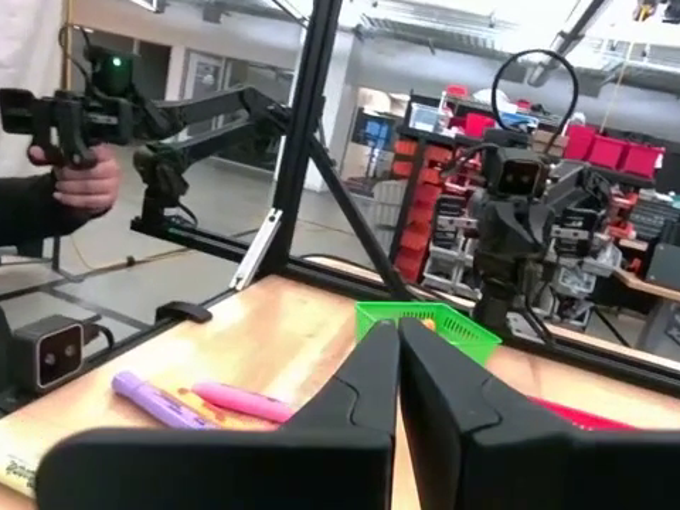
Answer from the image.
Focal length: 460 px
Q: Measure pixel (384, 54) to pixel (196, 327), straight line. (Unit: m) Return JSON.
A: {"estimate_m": 4.26}
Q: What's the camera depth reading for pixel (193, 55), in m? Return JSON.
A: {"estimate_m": 4.36}
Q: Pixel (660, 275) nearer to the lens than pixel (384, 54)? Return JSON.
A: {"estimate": true}
